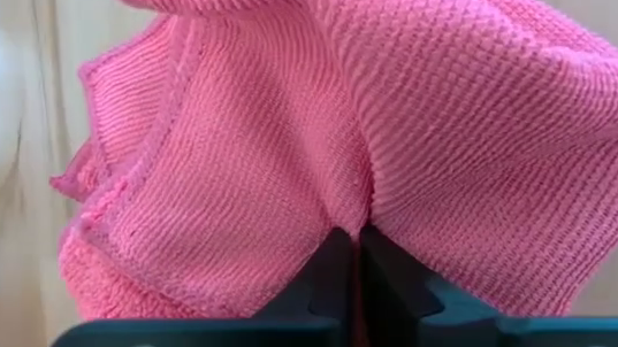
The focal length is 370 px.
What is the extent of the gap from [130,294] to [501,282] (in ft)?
0.356

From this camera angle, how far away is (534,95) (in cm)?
8.2

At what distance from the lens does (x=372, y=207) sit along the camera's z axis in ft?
0.334

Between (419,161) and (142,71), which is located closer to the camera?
(419,161)

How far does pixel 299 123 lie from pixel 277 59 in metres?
0.020

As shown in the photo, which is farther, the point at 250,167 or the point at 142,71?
the point at 142,71

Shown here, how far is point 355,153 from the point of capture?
10.2 cm

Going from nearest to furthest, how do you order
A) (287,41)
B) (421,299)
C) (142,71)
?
(421,299), (287,41), (142,71)

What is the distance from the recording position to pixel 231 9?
10.5 cm

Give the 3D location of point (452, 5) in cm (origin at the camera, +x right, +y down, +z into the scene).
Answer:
(3.2, -3.7, 8.2)

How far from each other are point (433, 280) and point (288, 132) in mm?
63

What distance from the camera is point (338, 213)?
10.5 cm

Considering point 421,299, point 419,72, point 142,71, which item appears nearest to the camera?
point 421,299

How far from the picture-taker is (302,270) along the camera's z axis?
7.6 centimetres

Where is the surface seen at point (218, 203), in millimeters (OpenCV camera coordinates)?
(-28, 10, 117)

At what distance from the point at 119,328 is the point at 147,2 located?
0.104 m

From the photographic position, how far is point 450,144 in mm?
91

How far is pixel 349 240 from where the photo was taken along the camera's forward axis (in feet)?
0.311

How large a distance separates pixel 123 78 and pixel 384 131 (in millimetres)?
103

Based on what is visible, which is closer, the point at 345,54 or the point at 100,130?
the point at 345,54

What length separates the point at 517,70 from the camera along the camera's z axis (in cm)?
8.1

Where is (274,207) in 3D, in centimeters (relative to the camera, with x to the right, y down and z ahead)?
(-1.1, 1.0, 11.5)

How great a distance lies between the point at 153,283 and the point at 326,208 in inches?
2.32
